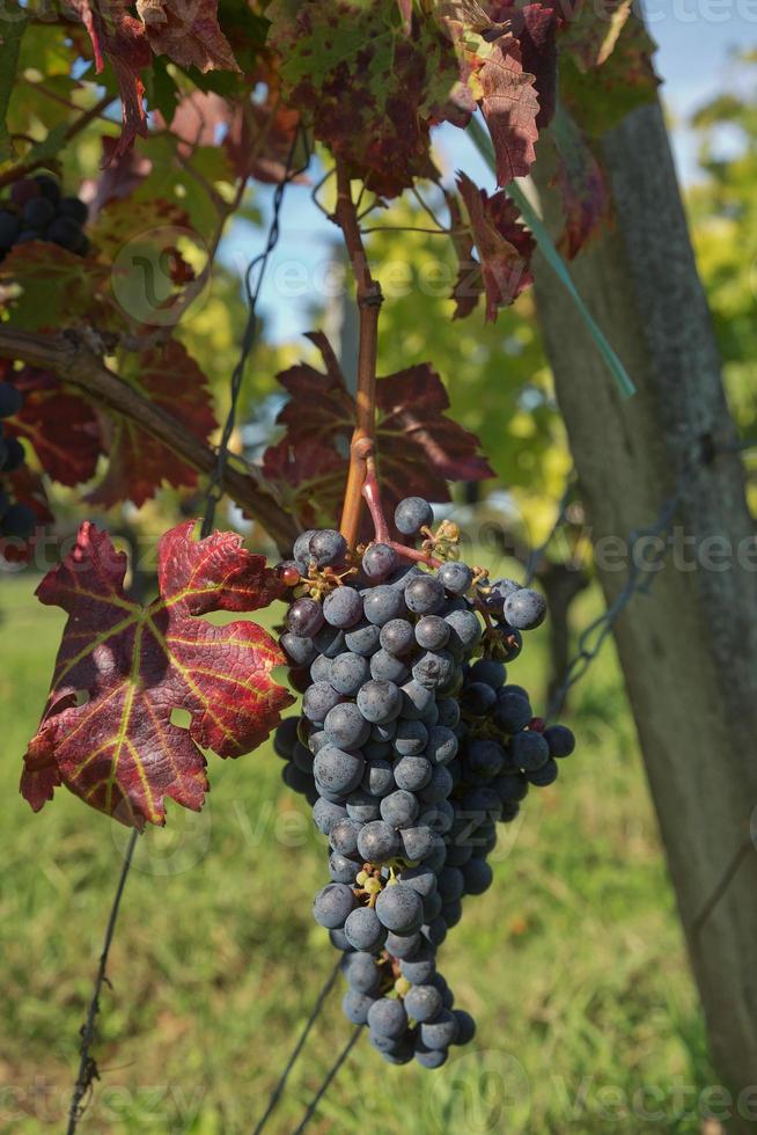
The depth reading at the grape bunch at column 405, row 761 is 0.505 m.
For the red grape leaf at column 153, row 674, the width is 0.103 m.
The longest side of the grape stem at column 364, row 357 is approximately 0.142 m.
